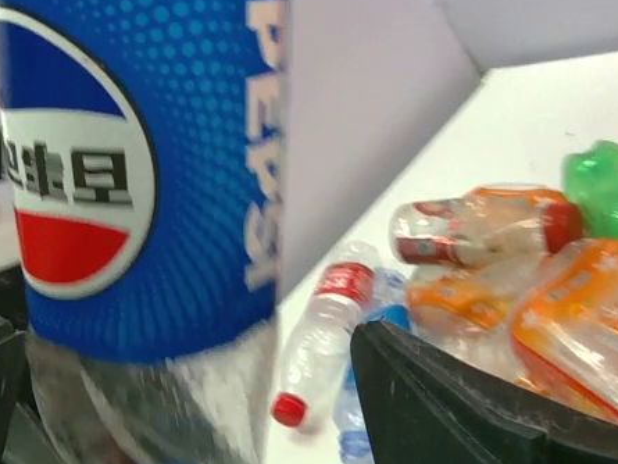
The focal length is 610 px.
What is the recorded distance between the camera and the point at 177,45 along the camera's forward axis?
97mm

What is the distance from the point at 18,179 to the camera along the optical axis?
0.357ft

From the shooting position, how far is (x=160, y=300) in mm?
112

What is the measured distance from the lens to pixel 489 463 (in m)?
0.087

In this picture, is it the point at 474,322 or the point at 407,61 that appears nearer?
the point at 474,322

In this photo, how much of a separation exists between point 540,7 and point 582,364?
570mm

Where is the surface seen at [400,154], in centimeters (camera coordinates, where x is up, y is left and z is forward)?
(11.0, -12.6, 91.2)

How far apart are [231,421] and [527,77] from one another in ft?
2.698

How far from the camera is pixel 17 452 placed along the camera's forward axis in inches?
6.25

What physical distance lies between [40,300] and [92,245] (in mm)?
22

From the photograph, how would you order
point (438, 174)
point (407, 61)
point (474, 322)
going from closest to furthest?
point (474, 322), point (438, 174), point (407, 61)

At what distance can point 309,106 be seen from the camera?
2.706 feet

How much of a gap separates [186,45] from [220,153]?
19 mm

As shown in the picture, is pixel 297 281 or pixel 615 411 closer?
pixel 615 411

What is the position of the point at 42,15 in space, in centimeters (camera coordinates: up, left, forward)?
(3.6, 4.3, 9.4)

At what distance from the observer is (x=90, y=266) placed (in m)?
0.110

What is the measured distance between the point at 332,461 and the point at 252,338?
1.487 feet

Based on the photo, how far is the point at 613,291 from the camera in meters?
0.406

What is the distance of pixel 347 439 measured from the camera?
51.5 cm

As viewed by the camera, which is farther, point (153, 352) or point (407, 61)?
point (407, 61)

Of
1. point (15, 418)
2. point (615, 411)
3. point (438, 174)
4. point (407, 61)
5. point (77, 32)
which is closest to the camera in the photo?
point (77, 32)

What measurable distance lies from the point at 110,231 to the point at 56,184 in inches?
0.52

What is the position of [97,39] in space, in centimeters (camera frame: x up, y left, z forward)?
(3.1, 3.4, 9.4)
